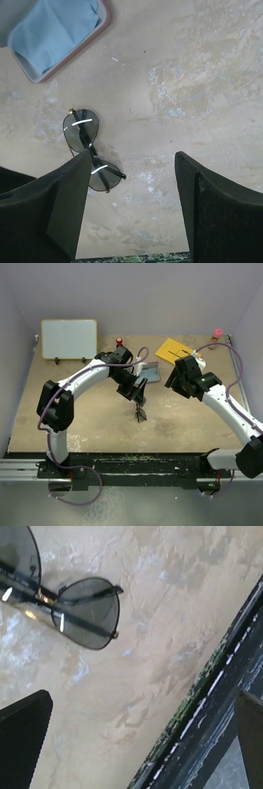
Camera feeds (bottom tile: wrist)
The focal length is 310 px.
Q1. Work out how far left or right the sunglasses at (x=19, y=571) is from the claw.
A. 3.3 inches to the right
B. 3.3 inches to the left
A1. B

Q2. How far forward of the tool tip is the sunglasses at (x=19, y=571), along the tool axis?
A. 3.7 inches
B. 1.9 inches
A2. A

